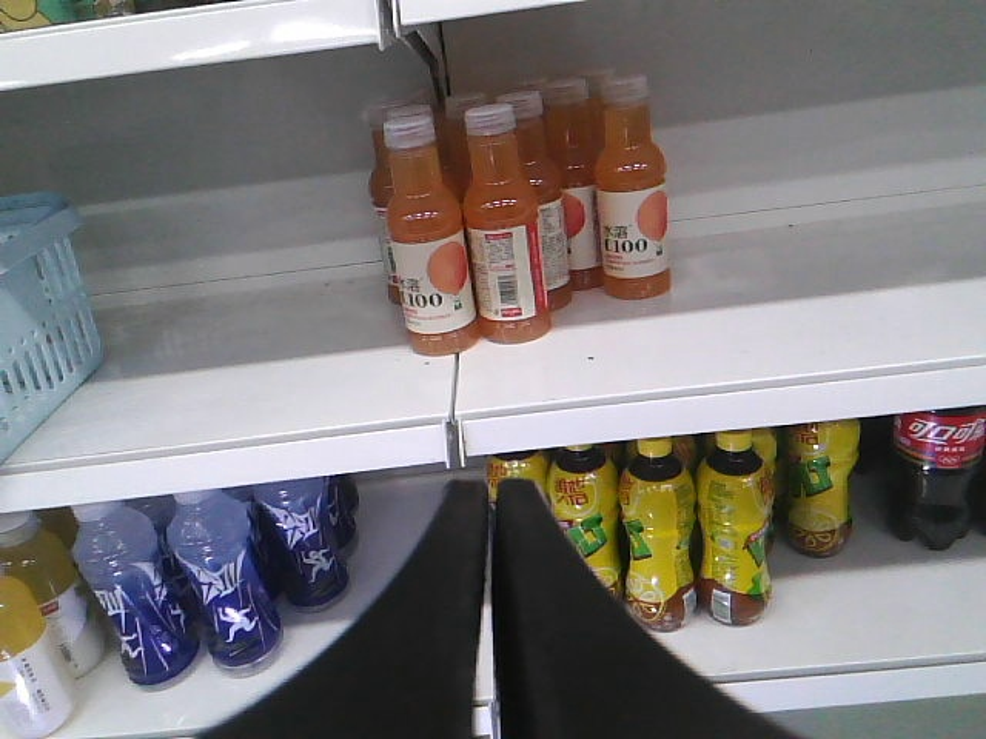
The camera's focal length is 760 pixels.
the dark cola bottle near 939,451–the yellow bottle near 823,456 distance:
0.11 m
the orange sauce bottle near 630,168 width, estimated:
0.06 m
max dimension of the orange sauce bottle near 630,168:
0.20 m
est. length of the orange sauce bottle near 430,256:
0.20 m
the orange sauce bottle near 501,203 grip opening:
0.06 m
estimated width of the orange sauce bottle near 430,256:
0.06 m
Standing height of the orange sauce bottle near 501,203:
0.19 m
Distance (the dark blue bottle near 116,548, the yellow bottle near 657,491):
0.49 m
